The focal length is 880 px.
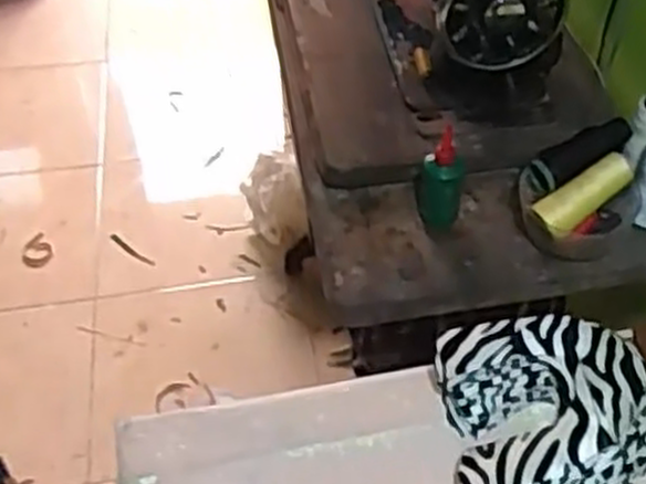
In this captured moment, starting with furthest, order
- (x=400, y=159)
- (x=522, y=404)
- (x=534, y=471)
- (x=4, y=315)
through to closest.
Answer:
(x=4, y=315)
(x=400, y=159)
(x=522, y=404)
(x=534, y=471)

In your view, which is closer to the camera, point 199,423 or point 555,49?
point 199,423

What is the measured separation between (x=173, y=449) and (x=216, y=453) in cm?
3.4

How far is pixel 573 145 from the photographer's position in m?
0.911

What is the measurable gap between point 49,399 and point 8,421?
7.2cm

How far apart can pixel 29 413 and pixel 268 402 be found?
3.293ft

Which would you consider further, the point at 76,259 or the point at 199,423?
the point at 76,259

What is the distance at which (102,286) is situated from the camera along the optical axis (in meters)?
1.822

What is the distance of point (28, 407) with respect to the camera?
1.652 metres

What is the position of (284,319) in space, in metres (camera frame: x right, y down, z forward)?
(-0.071, 0.153, 1.787)

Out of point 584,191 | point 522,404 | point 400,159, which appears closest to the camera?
point 522,404

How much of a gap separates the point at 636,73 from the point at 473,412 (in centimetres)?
53.3

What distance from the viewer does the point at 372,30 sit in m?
1.133

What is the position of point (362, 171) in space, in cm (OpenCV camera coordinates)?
(4.4, -7.6, 95.3)

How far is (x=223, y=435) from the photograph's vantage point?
0.749 metres

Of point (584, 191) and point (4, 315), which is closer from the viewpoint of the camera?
point (584, 191)

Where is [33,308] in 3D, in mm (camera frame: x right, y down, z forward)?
(-544, 124, 1785)

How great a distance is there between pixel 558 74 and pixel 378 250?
37.7 centimetres

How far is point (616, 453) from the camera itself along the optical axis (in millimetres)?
674

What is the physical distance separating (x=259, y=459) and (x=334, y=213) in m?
0.295

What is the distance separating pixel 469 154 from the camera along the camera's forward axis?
96.9 centimetres

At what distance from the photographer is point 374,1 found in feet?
3.858

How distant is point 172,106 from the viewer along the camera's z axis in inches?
97.59
